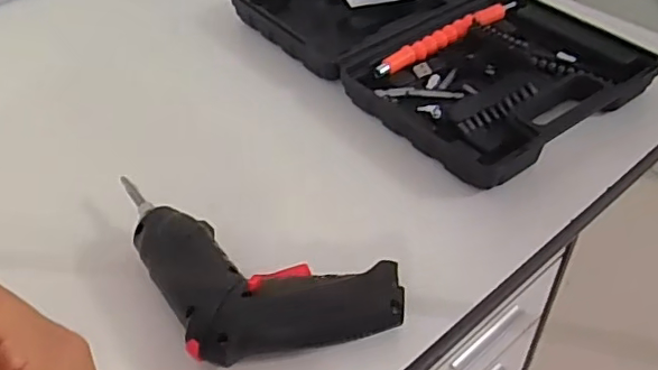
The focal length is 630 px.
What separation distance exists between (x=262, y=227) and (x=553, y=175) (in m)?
0.248

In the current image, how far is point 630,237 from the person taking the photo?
1.497 m

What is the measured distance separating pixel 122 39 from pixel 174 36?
0.178 feet

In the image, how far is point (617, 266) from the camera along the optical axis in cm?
149.1

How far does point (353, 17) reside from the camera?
2.064 feet

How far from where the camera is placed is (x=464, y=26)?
1.891 ft

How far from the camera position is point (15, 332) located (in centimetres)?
22.4

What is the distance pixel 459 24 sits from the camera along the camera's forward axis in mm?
579

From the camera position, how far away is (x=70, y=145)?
1.787ft

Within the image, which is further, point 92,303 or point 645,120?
point 645,120

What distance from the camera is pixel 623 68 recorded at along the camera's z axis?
532mm

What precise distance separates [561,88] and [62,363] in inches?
16.82

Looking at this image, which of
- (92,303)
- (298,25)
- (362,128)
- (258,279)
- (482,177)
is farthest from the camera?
(298,25)

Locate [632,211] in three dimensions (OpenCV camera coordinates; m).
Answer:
(0.716, 0.062, 1.510)

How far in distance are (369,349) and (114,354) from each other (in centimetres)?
15.4

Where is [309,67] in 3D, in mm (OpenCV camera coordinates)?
(-17, -105, 565)

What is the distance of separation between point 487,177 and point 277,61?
0.240m

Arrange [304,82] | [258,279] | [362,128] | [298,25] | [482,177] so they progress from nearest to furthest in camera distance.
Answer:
[258,279] < [482,177] < [362,128] < [304,82] < [298,25]

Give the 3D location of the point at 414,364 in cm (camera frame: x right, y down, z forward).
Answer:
(4.9, 10.4, 36.6)

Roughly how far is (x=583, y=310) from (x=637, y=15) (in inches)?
28.59

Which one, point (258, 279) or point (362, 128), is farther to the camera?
point (362, 128)

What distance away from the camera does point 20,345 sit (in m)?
0.220

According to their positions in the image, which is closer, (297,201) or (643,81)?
(297,201)
